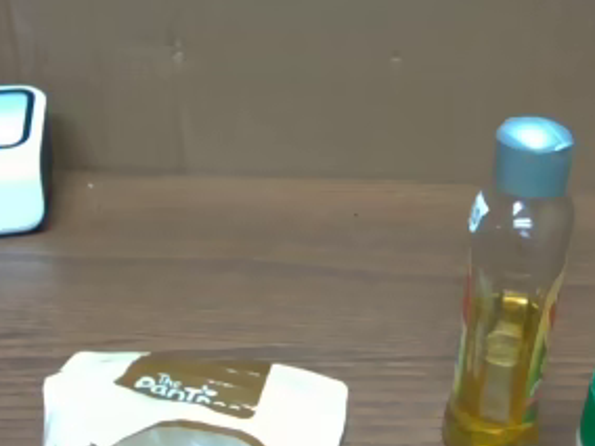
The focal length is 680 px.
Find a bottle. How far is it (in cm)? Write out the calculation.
Position in the image: (522, 206)
Edges: (466, 281), (555, 293)
Size in the image = sqrt((555 - 466)^2 + (293 - 281)^2) = 90 px
True size: about 3.7 cm
Distance = focal length * true size / size in the image = 680 * 3.7 / 90 = 28.0 cm
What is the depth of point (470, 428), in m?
0.313
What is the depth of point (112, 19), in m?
0.593
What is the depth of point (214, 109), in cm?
62.0
